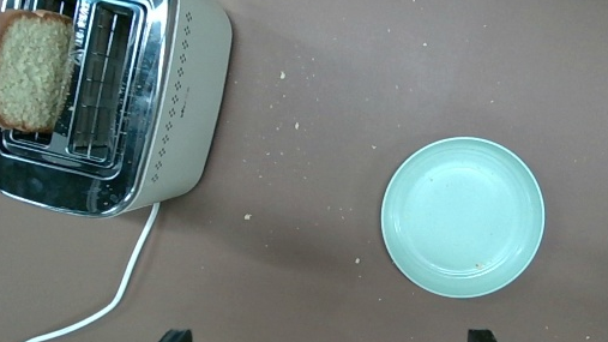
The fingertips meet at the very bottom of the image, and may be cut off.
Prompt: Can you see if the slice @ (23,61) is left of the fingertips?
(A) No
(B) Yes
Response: B

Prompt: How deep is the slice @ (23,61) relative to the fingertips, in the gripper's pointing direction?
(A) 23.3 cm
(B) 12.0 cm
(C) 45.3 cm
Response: A

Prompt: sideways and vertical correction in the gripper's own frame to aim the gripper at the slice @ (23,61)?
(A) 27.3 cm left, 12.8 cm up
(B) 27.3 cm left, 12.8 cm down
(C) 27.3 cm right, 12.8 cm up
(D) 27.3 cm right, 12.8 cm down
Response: A

